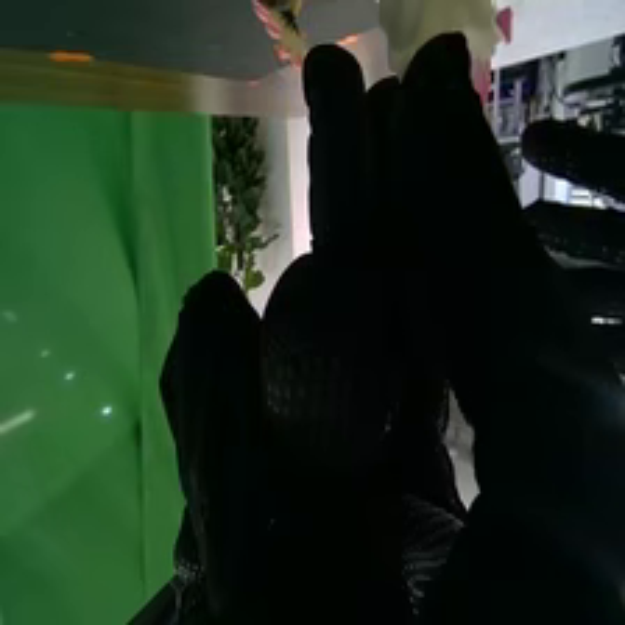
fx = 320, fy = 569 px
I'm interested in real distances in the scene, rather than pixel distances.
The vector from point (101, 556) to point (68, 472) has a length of 0.233 m.
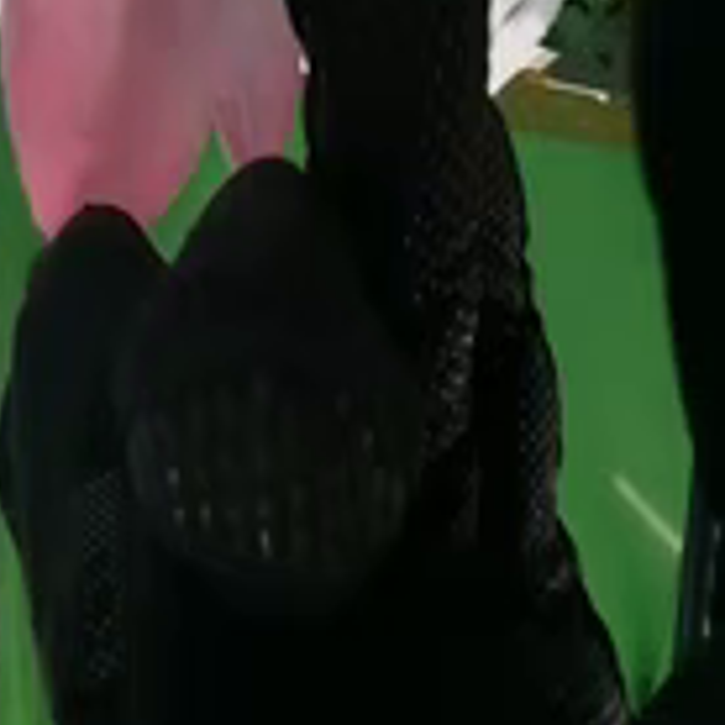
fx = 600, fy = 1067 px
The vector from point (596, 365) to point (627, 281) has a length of 0.118 m.
